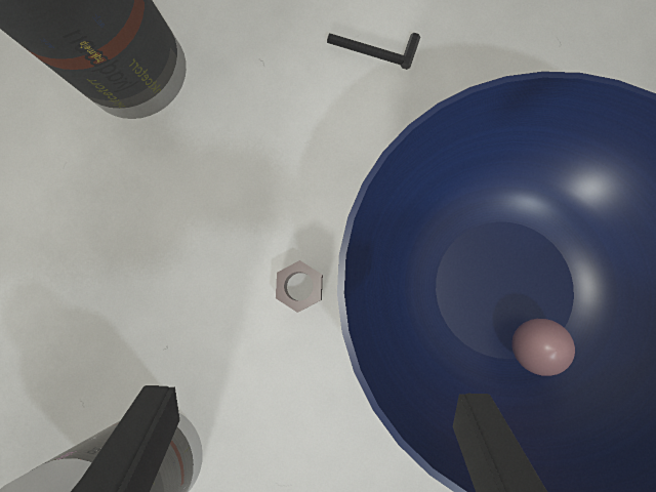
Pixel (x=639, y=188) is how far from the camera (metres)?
0.212m, roughly.
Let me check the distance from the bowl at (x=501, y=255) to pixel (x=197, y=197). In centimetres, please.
About 18.7cm, straight-line.
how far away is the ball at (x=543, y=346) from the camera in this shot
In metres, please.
Estimated at 0.203m.
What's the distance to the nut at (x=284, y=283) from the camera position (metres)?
I'd estimate 0.232m.
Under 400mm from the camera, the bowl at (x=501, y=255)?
yes
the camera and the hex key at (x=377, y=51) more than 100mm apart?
yes
